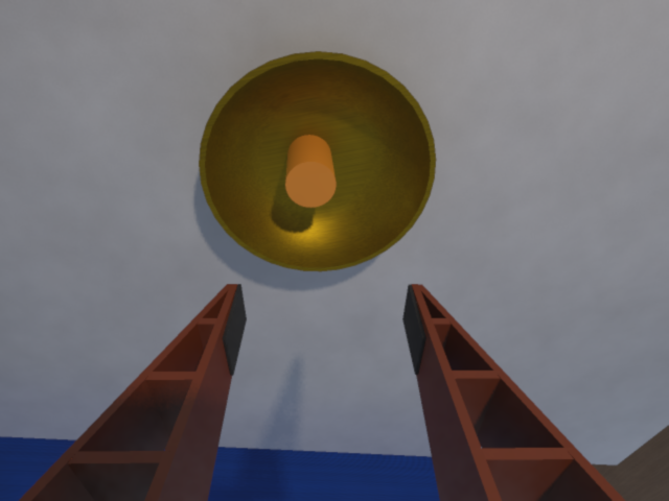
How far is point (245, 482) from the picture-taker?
21.60 inches

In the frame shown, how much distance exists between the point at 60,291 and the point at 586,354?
444 millimetres

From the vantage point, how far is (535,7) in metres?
0.19

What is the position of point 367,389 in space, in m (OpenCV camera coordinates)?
(0.031, 0.133, 0.371)

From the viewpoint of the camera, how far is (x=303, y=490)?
0.56m

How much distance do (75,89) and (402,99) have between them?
0.17m

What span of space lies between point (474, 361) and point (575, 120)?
0.20 metres

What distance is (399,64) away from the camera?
0.20m

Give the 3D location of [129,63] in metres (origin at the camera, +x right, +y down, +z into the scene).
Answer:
(-0.103, -0.094, 0.195)

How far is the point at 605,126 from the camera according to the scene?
233 millimetres

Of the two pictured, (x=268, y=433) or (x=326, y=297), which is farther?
(x=268, y=433)

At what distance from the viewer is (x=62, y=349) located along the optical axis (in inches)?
12.22

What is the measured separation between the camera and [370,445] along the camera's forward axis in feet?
1.42

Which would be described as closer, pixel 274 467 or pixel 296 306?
pixel 296 306

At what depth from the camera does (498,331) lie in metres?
0.34

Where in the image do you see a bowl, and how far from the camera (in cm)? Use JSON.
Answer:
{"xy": [360, 144], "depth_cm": 22.4}

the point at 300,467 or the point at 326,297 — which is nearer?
the point at 326,297

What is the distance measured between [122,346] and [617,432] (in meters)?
0.54

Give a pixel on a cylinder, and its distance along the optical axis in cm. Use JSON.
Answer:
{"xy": [309, 171], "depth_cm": 19.1}
